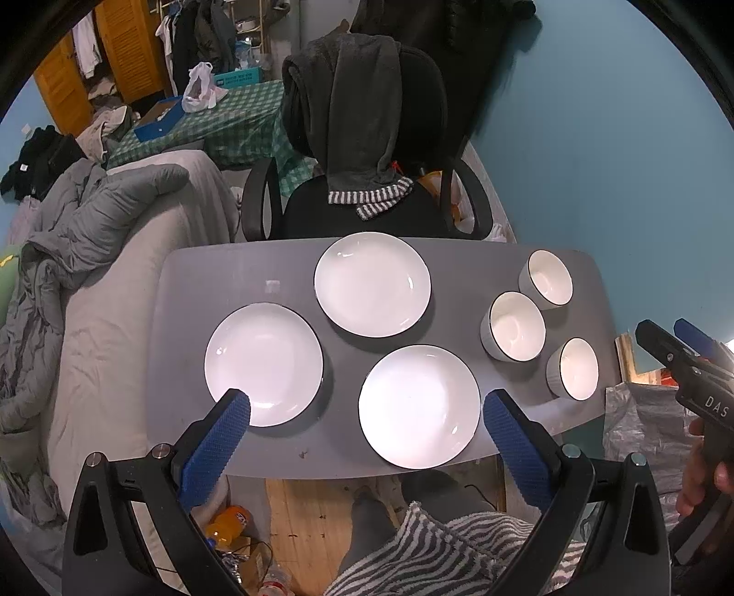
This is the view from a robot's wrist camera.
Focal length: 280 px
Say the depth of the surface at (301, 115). 22.4 inches
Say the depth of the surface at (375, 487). 34.2 inches
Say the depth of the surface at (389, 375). 14.7 inches
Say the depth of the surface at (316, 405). 14.3 inches
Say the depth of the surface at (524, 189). 29.1 inches
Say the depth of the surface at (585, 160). 18.1 inches
